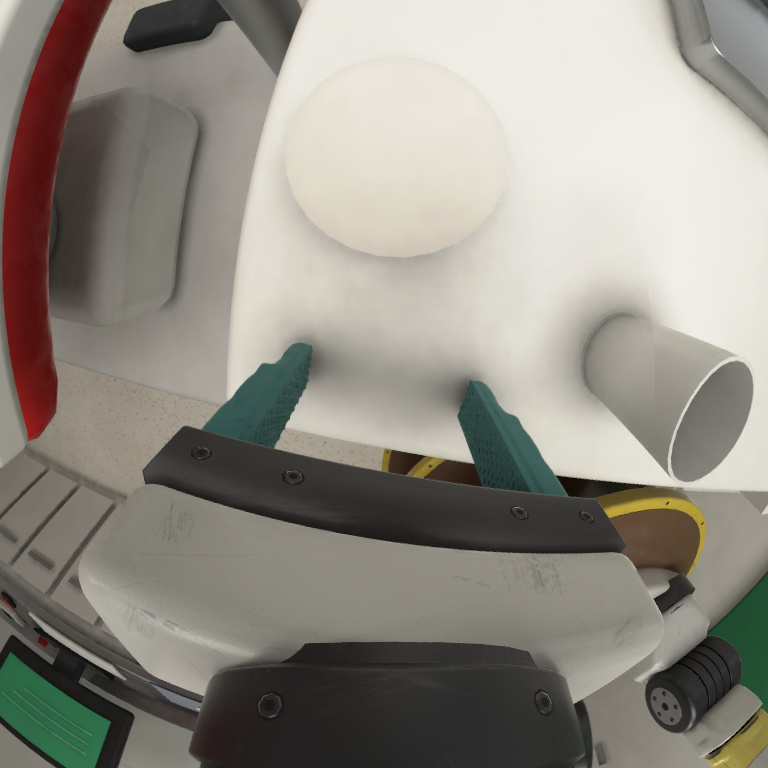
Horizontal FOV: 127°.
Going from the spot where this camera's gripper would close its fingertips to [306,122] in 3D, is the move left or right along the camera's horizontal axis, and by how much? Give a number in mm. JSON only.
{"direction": "left", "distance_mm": 27}

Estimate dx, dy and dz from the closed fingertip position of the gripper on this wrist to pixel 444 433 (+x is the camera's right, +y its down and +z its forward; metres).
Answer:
(0.035, 0.031, 0.021)

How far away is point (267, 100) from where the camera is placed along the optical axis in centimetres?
73.2

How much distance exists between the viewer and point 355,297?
175 mm

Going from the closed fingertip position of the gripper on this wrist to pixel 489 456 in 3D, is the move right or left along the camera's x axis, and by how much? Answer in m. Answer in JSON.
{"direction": "right", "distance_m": 0.041}

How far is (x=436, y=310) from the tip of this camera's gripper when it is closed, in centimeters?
4.6

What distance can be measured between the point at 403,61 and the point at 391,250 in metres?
0.07

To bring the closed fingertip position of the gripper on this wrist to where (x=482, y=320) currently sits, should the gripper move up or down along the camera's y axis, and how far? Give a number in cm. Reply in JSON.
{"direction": "up", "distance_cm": 3.3}

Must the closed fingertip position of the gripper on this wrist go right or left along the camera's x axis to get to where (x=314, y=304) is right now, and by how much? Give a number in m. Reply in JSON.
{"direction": "left", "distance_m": 0.039}

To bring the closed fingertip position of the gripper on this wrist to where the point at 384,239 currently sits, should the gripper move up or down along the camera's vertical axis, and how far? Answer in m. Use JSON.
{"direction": "up", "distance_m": 0.046}

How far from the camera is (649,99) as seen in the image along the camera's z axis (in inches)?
4.56

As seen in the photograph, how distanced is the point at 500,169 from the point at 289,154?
71mm

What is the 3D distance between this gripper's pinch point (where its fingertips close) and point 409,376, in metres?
0.01

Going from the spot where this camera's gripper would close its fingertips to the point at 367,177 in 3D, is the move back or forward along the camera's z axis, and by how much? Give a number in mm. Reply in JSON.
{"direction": "back", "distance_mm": 91}

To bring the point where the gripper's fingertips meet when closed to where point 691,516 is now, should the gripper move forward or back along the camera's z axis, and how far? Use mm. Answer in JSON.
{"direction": "forward", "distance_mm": 129}

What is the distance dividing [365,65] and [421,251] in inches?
2.79

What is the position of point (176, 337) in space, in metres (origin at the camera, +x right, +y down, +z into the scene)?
(-0.707, -0.158, 1.024)

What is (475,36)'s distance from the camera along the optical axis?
0.11 meters

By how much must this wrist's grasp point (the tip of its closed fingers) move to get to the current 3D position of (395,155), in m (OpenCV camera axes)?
(0.001, -0.071, -0.094)

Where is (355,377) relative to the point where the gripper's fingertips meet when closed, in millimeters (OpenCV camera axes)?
(-18, -3, 7)
